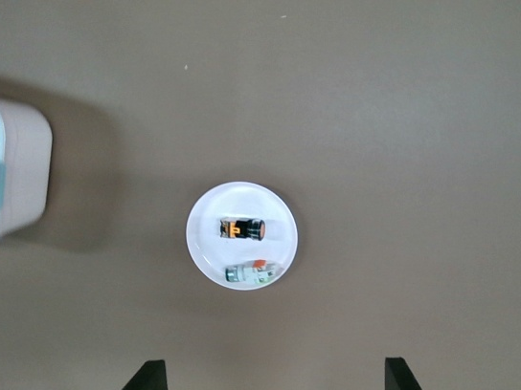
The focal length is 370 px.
Query: How wide should I open the fingers to get around the plate seen at (x=281, y=228)?
[1] 184 millimeters [2] 113 millimeters [3] 69 millimeters [4] 301 millimeters
Result: [1]
Query: How far does the plate seen at (x=281, y=228) lie from the point of view of this shot?
[1] 617 millimeters [2] 1042 millimeters [3] 366 millimeters [4] 217 millimeters
Result: [1]
